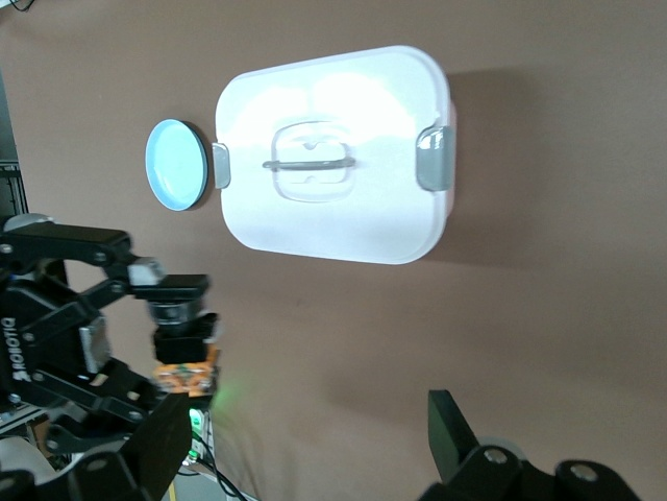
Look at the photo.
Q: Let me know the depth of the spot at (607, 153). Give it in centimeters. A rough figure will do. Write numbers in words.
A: forty-seven centimetres
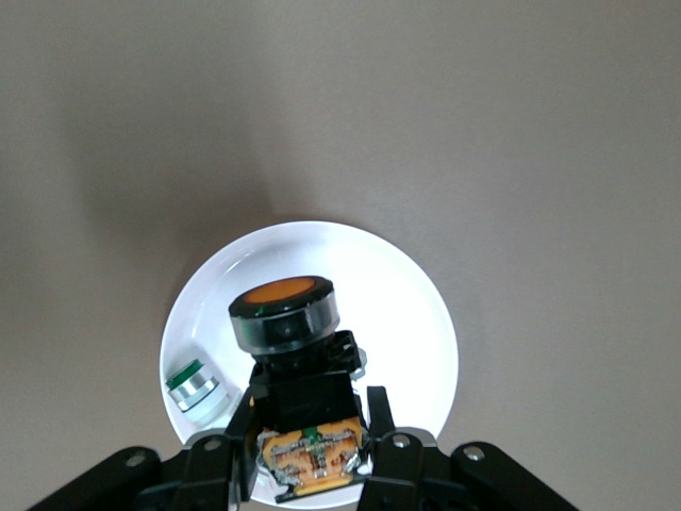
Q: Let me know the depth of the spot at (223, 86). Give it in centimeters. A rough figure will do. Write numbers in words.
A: twenty-five centimetres
